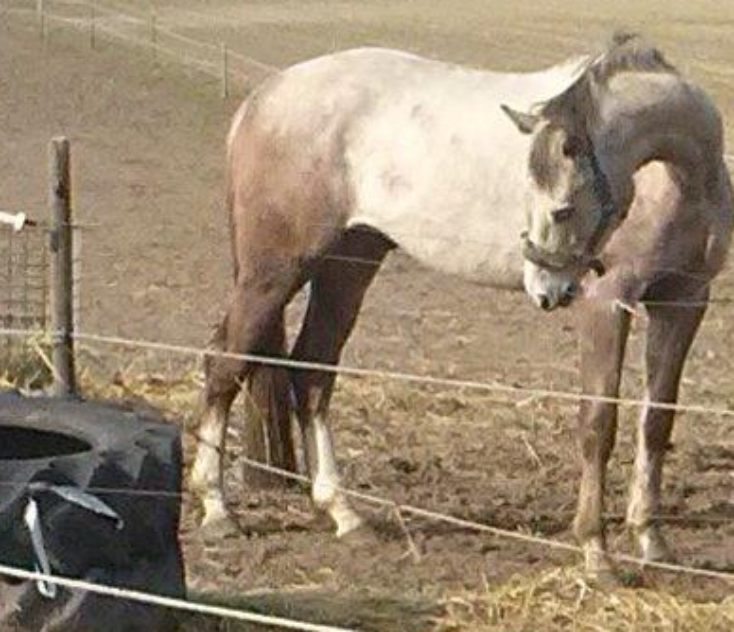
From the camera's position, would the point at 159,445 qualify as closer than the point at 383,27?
Yes

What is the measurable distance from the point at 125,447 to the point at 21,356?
6407mm

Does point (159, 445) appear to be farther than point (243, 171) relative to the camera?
No

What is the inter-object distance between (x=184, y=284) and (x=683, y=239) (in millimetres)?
10032

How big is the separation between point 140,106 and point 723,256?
90.1 feet

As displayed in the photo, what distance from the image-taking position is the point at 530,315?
2202 cm

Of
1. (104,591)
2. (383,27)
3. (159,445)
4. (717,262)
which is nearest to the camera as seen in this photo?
(104,591)

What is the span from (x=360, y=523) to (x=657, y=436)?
48.0 inches

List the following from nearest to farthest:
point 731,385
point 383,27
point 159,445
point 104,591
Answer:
point 104,591, point 159,445, point 731,385, point 383,27

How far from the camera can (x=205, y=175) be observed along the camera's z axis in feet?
109

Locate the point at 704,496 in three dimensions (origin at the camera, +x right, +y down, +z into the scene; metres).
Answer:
(1.40, 0.75, 15.62)

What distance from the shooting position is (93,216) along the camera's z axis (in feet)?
94.0

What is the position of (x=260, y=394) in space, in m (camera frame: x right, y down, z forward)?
(-0.44, 0.32, 15.40)

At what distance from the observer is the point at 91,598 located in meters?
10.6

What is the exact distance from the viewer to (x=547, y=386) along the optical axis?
19.1 meters

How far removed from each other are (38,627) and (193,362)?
911 cm

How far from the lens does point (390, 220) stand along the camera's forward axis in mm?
14679

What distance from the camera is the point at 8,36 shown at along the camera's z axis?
2062 inches

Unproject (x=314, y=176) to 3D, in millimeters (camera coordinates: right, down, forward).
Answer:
(-206, -552, 14897)

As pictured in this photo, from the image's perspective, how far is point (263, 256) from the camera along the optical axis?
1513 centimetres

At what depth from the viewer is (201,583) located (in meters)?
13.0

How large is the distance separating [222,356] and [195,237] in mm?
12071

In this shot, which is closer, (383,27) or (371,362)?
(371,362)
